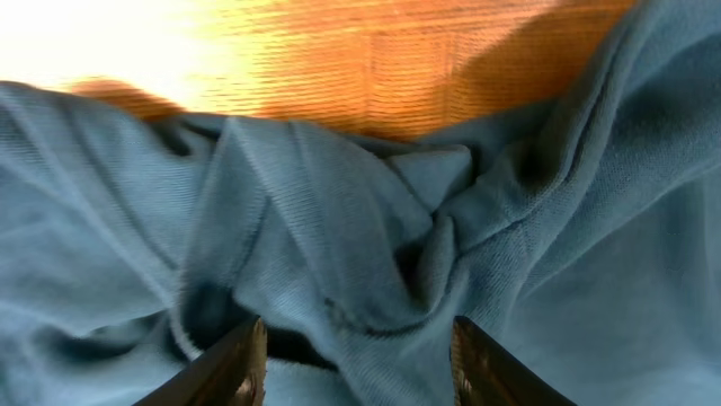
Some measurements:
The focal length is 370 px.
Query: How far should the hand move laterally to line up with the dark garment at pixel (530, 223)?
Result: I'd say 6.8cm right.
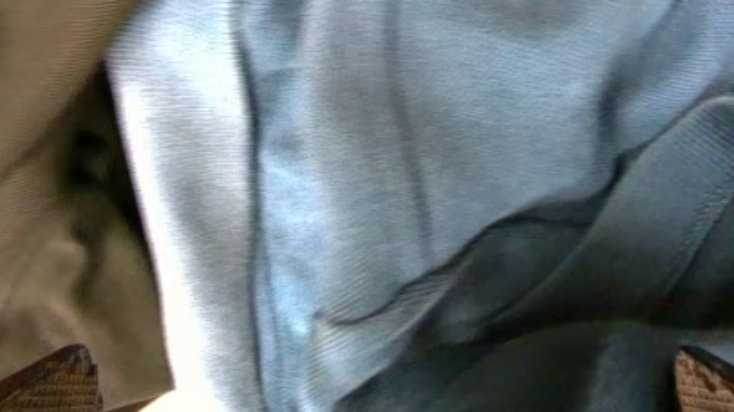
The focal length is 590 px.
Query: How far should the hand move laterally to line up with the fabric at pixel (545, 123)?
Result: I'd say 3.5cm right.
